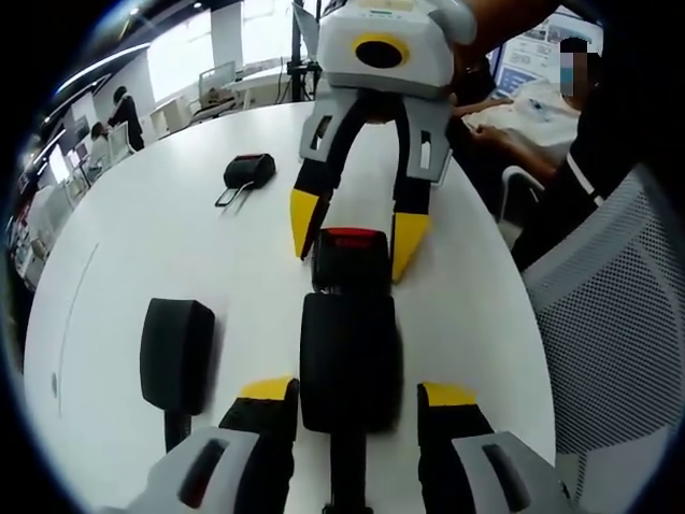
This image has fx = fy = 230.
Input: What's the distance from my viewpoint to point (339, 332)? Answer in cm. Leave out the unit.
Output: 11.0
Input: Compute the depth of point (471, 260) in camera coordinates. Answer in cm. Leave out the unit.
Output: 17.5
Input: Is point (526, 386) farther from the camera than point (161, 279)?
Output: No
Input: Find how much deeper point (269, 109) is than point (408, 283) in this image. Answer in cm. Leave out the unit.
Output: 30.0
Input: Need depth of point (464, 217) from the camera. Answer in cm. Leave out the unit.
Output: 20.9
